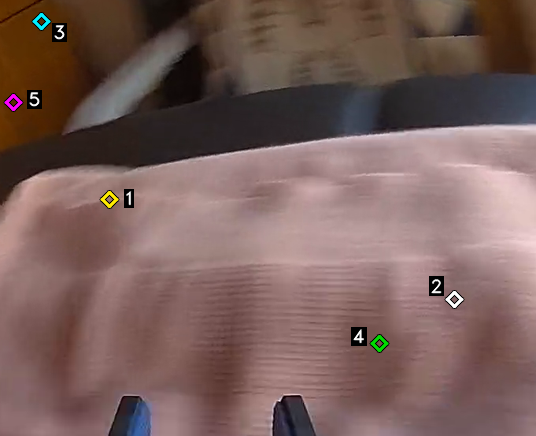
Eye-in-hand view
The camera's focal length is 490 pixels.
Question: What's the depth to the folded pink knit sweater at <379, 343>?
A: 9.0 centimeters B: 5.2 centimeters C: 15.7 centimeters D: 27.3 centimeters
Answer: C

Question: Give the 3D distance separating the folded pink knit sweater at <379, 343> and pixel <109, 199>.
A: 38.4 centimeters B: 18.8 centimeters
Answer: B

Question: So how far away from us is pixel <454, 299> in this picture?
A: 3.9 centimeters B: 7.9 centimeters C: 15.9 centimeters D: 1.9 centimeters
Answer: C

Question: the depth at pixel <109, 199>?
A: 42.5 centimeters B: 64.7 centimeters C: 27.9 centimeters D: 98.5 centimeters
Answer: C

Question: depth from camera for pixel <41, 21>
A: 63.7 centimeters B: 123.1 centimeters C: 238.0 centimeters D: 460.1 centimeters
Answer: B

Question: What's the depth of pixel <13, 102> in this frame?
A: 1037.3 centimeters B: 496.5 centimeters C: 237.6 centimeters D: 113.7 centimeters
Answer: D

